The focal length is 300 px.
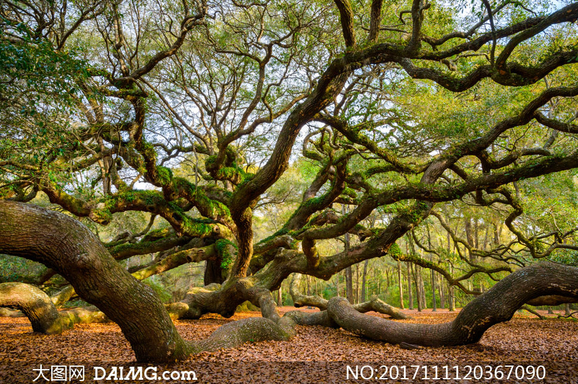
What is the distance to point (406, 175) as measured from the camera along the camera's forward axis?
26.9 ft

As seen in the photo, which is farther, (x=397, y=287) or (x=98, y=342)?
(x=397, y=287)

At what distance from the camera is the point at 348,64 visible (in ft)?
15.8

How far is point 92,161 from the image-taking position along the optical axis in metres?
7.46

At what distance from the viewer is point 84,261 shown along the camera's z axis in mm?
2867

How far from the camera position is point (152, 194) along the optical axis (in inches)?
375

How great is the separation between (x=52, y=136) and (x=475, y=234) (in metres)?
23.9

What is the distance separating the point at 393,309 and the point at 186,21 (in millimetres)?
9831

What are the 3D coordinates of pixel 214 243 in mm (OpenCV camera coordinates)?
(-2749, 1906, 11211)

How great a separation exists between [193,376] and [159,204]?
7.09 m

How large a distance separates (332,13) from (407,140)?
11.8 ft

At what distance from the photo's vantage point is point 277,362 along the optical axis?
4082 millimetres

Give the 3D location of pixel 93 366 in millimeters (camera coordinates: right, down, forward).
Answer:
(-2192, 1961, 3426)

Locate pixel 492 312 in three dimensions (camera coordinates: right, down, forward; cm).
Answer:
(304, 181, 455)

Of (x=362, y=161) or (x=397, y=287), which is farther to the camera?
(x=397, y=287)

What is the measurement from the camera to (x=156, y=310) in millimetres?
3400

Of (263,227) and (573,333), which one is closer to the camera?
(573,333)

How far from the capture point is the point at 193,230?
10.3m

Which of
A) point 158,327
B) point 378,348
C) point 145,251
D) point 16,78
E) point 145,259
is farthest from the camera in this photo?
point 145,259

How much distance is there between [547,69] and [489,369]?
12.4 ft

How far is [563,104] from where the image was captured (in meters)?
7.43

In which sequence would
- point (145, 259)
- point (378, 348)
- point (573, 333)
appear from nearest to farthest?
point (378, 348)
point (573, 333)
point (145, 259)

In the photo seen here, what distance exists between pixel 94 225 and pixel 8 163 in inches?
196
